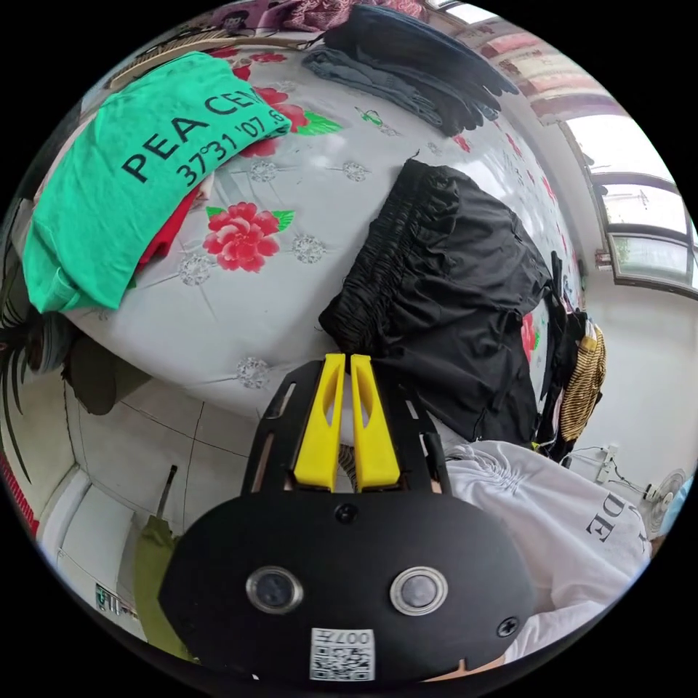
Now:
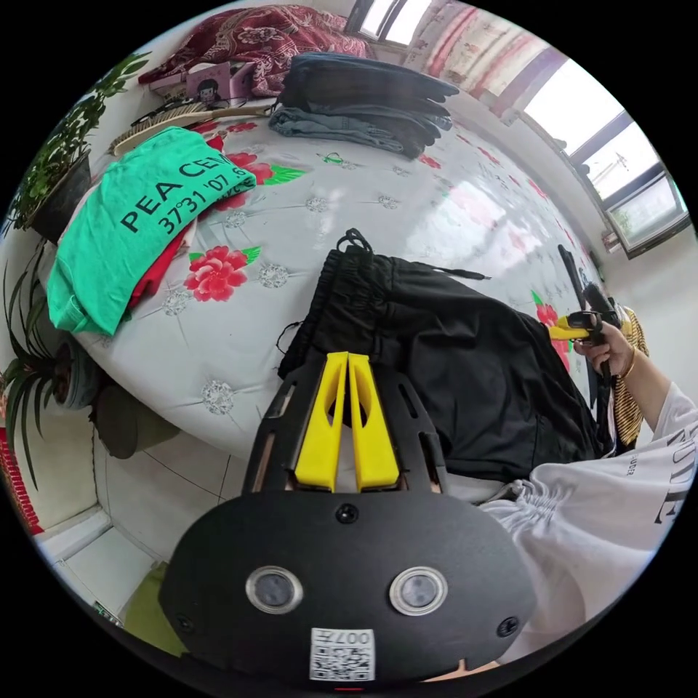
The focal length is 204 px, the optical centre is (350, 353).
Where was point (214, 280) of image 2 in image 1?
[241, 245]
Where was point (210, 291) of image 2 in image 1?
[237, 259]
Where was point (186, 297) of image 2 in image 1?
[208, 264]
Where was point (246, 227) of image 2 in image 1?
[277, 184]
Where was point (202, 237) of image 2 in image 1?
[222, 187]
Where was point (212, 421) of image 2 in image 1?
[247, 396]
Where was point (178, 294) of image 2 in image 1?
[197, 259]
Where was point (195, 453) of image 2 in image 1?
[169, 397]
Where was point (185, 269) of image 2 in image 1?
[202, 226]
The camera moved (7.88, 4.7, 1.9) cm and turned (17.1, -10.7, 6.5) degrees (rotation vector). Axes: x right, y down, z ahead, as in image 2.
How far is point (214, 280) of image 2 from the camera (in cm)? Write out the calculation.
Same point in image 1: (241, 245)
Lens distortion: too large to triangulate
Depth by eye ≈ 20.7 cm
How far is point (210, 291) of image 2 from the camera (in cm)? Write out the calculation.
Same point in image 1: (237, 259)
Lens distortion: too large to triangulate
Depth by eye ≈ 20.3 cm
